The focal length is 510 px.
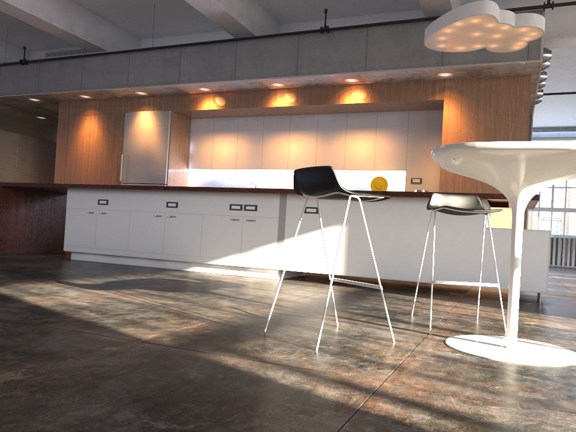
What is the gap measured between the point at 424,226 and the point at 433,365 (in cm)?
290

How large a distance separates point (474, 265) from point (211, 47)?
5274 mm

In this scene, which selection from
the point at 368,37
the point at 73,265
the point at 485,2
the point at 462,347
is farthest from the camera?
the point at 368,37

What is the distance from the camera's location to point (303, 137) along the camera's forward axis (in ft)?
27.1

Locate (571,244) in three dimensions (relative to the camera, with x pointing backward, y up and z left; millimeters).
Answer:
(-13963, -806, -7963)

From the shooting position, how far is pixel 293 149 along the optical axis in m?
8.33

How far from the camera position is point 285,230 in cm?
539

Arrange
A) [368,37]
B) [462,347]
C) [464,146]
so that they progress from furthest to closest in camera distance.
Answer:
[368,37] > [462,347] > [464,146]

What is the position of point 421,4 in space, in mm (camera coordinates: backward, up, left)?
(-6364, 2657, -1680)

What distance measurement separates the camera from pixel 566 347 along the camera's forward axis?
2547 mm

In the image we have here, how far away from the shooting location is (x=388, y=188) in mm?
7477

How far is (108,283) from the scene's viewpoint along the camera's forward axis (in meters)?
4.30

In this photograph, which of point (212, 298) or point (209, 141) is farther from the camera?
point (209, 141)

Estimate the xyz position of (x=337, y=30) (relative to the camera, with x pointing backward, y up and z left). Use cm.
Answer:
(-692, 252, -66)

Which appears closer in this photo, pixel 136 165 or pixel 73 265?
pixel 73 265

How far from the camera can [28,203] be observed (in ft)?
24.2

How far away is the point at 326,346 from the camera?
2287 mm

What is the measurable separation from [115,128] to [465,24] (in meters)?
6.36

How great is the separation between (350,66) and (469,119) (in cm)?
174

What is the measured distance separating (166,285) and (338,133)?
4.54 metres

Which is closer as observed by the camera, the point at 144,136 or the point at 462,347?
the point at 462,347

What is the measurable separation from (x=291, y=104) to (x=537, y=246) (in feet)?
14.7

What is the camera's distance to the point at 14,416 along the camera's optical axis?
1.31 m
